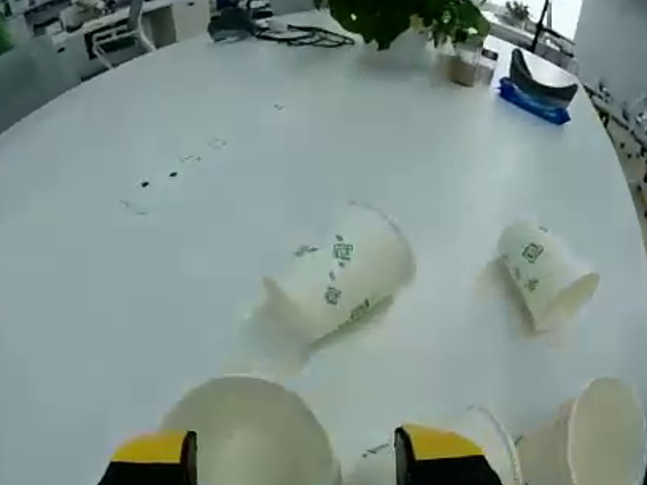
Is the point at 277,372 located more distant from the camera compared to the point at 511,248? Reply YES or NO.
NO
Is the point at 342,229 located more distant from the camera compared to the point at 248,248? Reply YES or NO.
NO
Is the point at 457,183 located more distant from the camera compared to the point at 15,339? Reply YES or NO.
YES
what is distance of the point at 444,86 to the camera
(Unit: inches) Roughly is fine. Answer in a sentence.
From where the picture was taken, the point at 444,86 is about 24 inches away.
Please determine how far apart the point at 248,248 and the point at 457,183 are. (Unit: inches) Roughly is fine. Answer in a sentence.
The actual distance between the point at 248,248 and the point at 457,183 is close to 10 inches.
